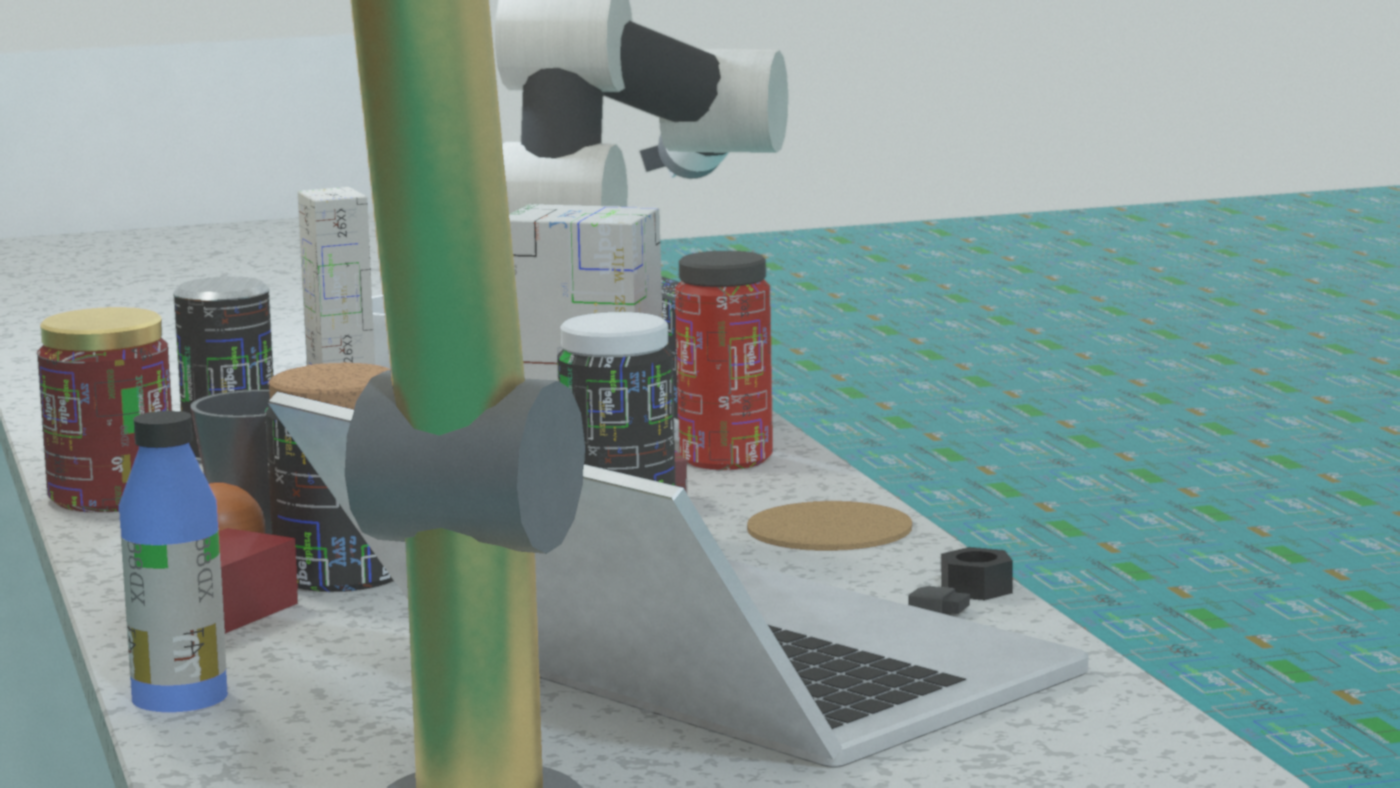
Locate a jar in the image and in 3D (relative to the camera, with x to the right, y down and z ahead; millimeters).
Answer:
(724, 360), at (16, -23, 2087)

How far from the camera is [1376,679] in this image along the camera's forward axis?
369.2 cm

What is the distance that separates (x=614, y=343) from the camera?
6.127 ft

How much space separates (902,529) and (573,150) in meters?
0.547

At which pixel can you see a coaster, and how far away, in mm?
(829, 525), 1954 mm

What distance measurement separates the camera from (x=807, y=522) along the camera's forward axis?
1962 mm

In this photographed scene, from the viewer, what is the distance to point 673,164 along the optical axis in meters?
2.618

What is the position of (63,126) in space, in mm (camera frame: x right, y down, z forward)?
(-627, -263, 3058)

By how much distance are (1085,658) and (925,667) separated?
0.089 metres

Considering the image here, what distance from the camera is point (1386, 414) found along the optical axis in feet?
16.351

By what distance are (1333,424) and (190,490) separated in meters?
3.540

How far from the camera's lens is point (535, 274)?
2.136 meters

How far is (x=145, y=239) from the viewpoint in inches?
119.65

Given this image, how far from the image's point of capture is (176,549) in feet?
5.312

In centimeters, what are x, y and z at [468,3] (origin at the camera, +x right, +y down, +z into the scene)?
(-9.6, -16.1, 128.1)

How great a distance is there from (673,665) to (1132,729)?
0.776 feet

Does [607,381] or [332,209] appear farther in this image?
[332,209]

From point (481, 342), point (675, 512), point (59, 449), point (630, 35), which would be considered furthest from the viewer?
point (630, 35)

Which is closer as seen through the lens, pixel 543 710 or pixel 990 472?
pixel 543 710
